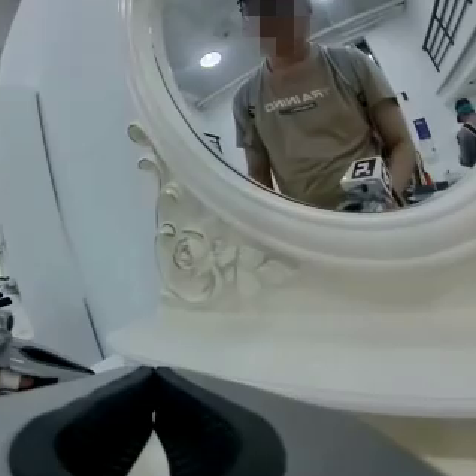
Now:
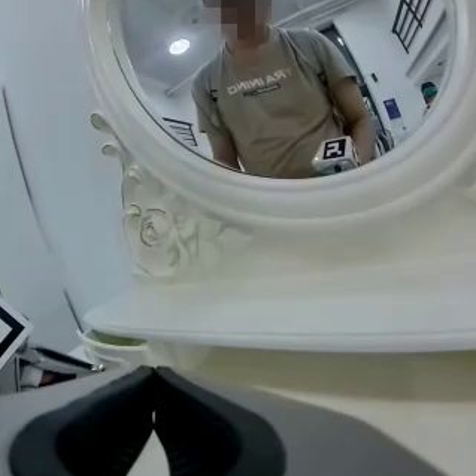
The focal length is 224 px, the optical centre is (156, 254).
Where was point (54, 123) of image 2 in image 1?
[87, 131]
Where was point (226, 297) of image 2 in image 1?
[264, 335]
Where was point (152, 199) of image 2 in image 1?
[190, 220]
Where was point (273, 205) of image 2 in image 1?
[326, 241]
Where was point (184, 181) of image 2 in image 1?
[227, 205]
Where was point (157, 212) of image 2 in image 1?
[194, 235]
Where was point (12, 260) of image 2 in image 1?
[35, 265]
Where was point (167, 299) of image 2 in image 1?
[199, 328]
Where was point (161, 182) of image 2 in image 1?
[202, 204]
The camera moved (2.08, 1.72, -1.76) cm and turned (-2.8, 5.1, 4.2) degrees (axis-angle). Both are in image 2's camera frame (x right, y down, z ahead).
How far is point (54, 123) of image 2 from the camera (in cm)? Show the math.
Same point in image 1: (87, 131)
Lens distortion: too large to triangulate
Depth by eye ≈ 59.3 cm
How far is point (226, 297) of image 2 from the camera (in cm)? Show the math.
Same point in image 1: (264, 335)
Lens distortion: too large to triangulate
Depth by eye ≈ 24.8 cm
